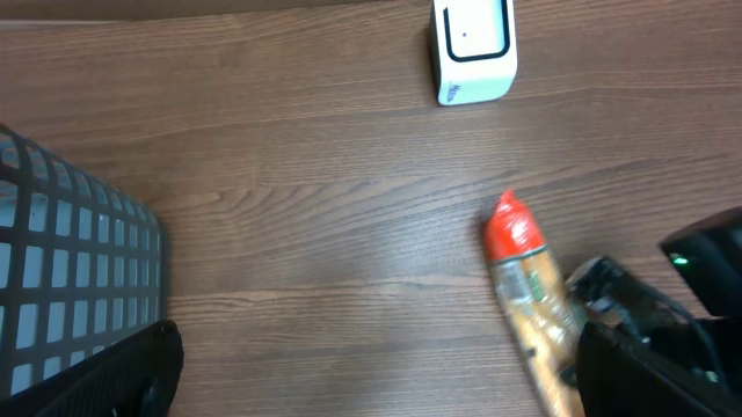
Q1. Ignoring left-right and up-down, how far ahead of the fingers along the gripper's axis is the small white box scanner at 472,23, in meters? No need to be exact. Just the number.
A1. 0.40

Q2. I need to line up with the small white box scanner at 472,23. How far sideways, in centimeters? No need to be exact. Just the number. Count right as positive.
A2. 11

